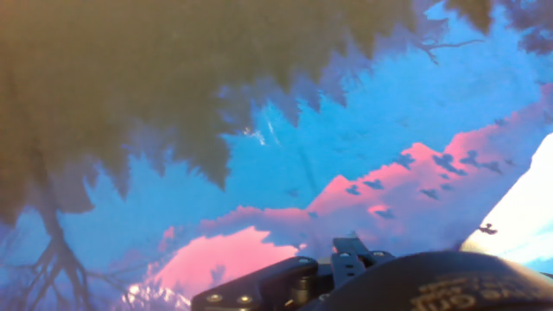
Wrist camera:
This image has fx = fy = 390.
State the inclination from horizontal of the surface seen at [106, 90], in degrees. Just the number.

0

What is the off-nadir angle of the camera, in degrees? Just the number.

4

